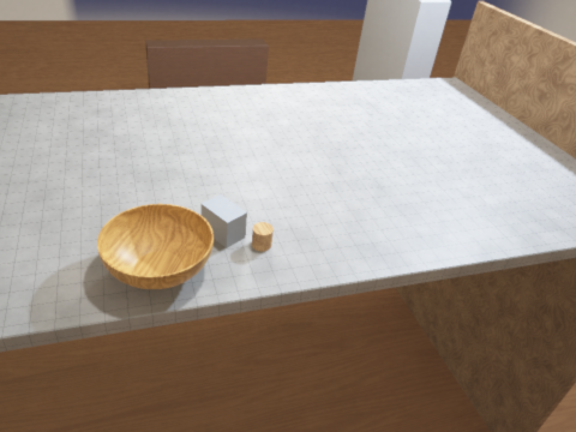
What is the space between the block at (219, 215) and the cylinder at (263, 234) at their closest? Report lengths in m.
0.015 m

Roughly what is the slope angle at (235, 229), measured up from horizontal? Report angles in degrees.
90 degrees

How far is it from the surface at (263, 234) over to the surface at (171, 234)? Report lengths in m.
0.156 m

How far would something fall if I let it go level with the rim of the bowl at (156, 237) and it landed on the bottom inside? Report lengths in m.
0.062 m

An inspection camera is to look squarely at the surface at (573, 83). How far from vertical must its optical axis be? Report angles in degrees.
90 degrees

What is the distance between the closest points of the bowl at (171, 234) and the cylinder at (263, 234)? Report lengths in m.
0.079 m

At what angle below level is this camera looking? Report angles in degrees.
37 degrees

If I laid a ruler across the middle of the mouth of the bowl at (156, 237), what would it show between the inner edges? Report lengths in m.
0.168 m

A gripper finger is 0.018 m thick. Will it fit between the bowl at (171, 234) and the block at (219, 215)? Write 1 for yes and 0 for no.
1

